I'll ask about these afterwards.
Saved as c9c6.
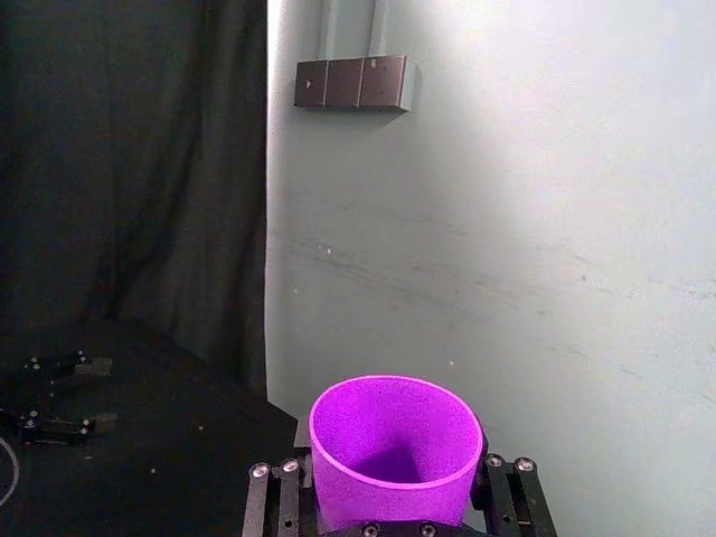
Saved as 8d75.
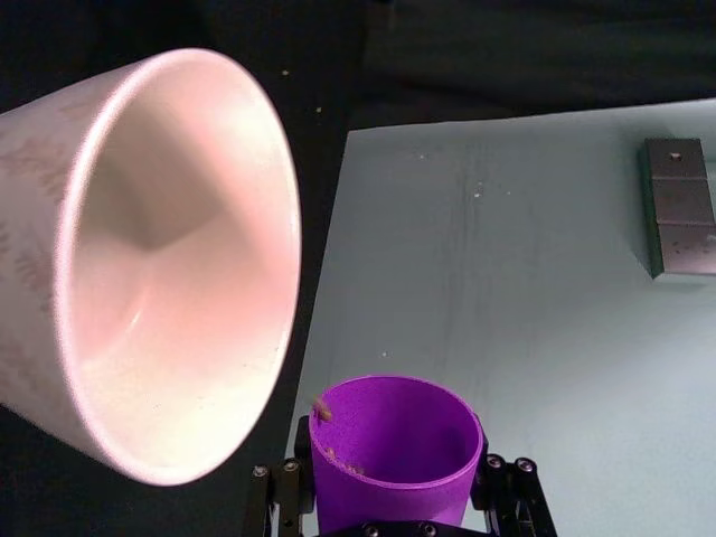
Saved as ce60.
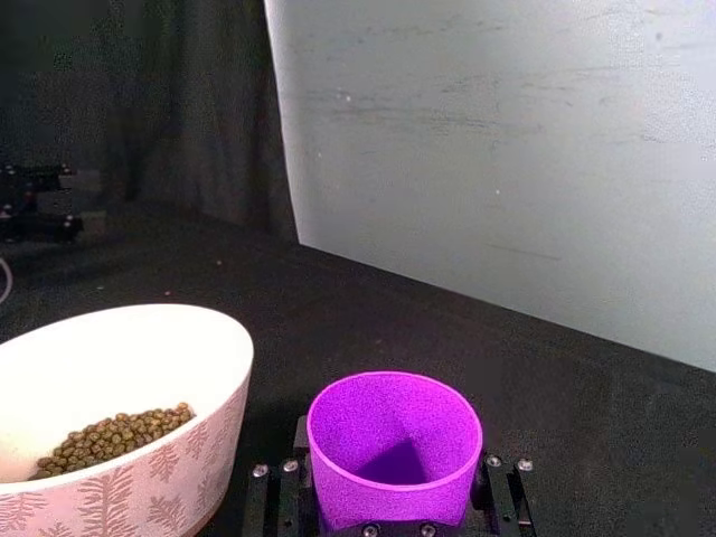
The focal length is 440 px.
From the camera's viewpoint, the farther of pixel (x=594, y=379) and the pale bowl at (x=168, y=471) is pixel (x=594, y=379).
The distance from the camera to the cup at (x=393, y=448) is 161mm.
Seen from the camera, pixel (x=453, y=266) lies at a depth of 800mm.
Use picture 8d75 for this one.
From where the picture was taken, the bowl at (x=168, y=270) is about 205mm away.
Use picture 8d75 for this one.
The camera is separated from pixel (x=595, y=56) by 765mm.
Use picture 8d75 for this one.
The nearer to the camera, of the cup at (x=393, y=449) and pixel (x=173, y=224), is the cup at (x=393, y=449).
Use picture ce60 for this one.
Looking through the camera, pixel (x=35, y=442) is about 219mm away.
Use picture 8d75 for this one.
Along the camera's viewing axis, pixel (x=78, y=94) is 103mm out.
